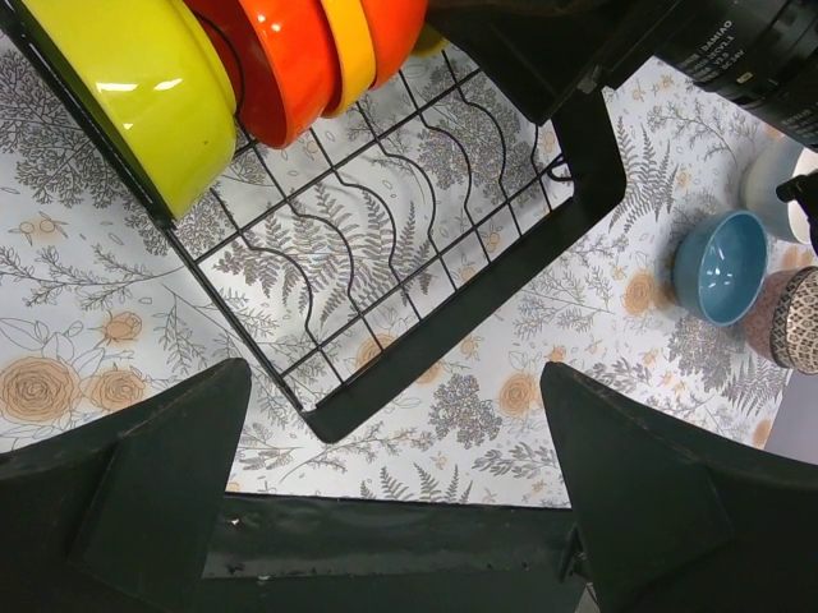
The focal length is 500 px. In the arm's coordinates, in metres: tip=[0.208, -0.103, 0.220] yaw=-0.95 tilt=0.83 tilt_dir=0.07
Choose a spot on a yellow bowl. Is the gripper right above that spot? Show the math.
Yellow bowl: at (141, 63)
Where the gripper would land: (241, 284)
Error right in the picture ≈ -0.056 m
Error up in the picture ≈ 0.098 m
Picture right, in the arm's axes = (cos(yaw), sin(yaw)) = (cos(-0.95), sin(-0.95)) = (0.582, -0.813)
Picture up, in the arm's axes = (-sin(yaw), cos(yaw)) = (0.813, 0.582)
Move = error right · picture right + error up · picture up = -0.056 · (0.582, -0.813) + 0.098 · (0.813, 0.582) = (0.047, 0.103) m
Target = tip + move = (0.208, -0.103) + (0.047, 0.103) = (0.255, 0.000) m
Length of the move = √(0.047² + 0.103²) = 0.113 m
Lined up (within 0.02 m)? 0.113 ≥ 0.02, so no
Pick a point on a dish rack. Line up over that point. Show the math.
Dish rack: at (362, 388)
Where the gripper would land: (241, 284)
Error right in the picture ≈ 0.072 m
Error up in the picture ≈ -0.073 m
Picture right, in the arm's axes = (cos(yaw), sin(yaw)) = (cos(-0.95), sin(-0.95)) = (0.582, -0.813)
Picture up, in the arm's axes = (-sin(yaw), cos(yaw)) = (0.813, 0.582)
Move = error right · picture right + error up · picture up = 0.072 · (0.582, -0.813) + (-0.073) · (0.813, 0.582) = (-0.017, -0.101) m
Target = tip + move = (0.208, -0.103) + (-0.017, -0.101) = (0.191, -0.204) m
Length of the move = √((-0.017)² + (-0.101)²) = 0.102 m
Lined up already (within 0.02 m)? 0.102 ≥ 0.02, so no
